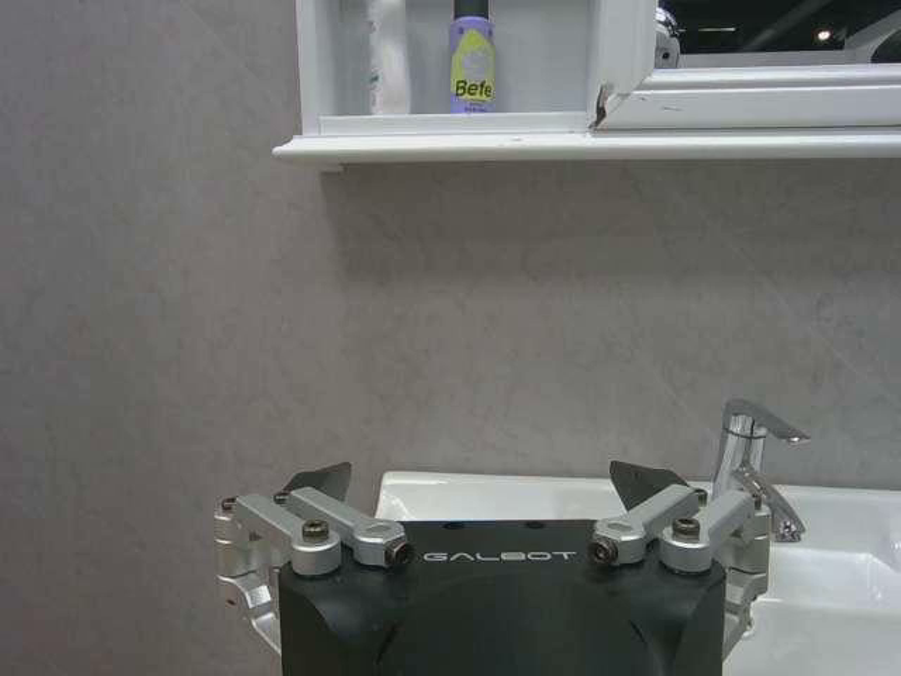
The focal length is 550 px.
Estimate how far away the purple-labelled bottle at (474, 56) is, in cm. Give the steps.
Actual size ≈ 4.2 cm
Edge pixels: (451, 56), (494, 56)
Size in pixels = 494 − 451 = 43 px
Distance from the camera = focal length × actual size ÷ size in pixels = 550 × 4.2 ÷ 43 = 53.7 cm
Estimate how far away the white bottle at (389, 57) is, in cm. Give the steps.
Actual size ≈ 3.6 cm
Edge pixels: (370, 57), (406, 57)
Size in pixels = 406 − 370 = 36 px
Distance from the camera = focal length × actual size ÷ size in pixels = 550 × 3.6 ÷ 36 = 55.0 cm
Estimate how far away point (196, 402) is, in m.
0.71
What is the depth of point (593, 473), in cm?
67.6
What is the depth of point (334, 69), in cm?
56.3
